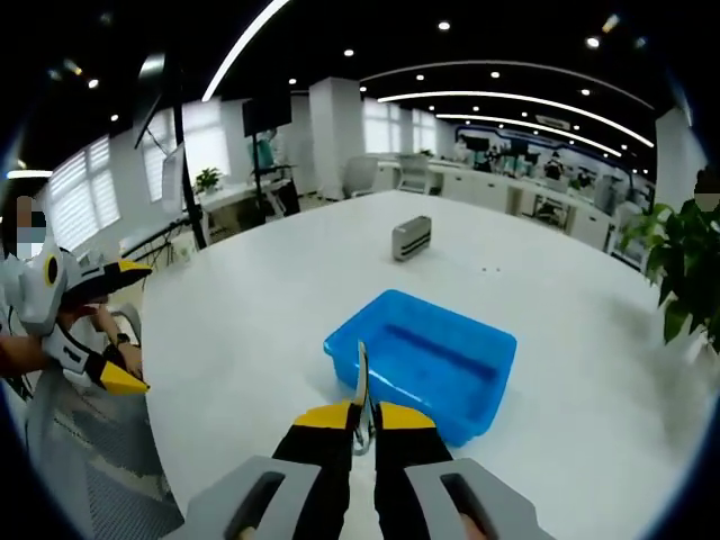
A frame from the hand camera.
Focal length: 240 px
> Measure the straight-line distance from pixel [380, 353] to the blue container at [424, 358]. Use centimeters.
5
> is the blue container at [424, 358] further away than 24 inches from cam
No
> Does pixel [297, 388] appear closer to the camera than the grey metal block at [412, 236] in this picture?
Yes
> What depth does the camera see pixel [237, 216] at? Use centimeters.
234
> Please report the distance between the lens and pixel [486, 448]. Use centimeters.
16
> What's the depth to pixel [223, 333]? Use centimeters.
31
